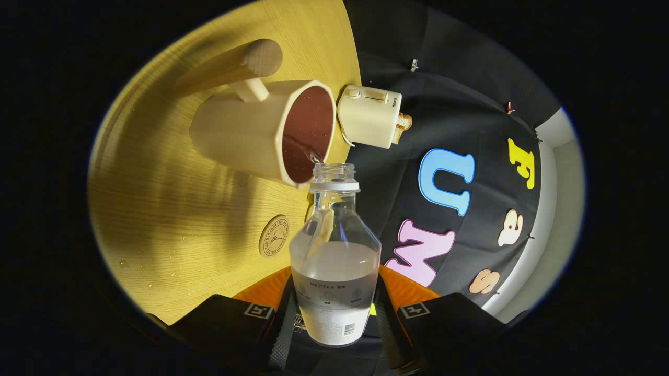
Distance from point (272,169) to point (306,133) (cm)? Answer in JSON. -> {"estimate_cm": 6.9}
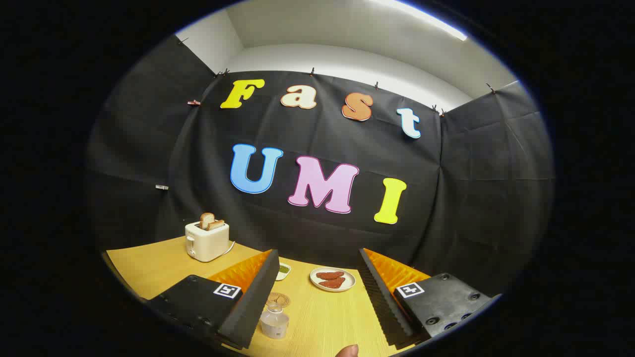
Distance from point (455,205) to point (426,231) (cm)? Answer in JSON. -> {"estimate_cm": 27.1}
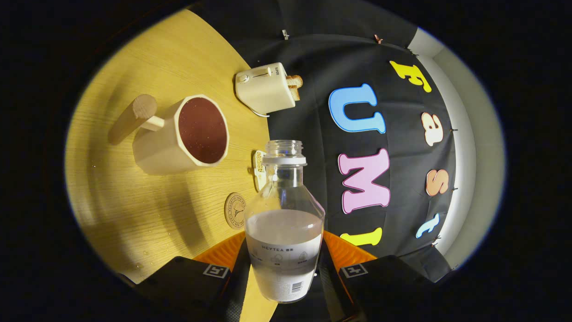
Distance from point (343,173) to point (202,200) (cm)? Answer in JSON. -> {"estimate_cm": 65.4}
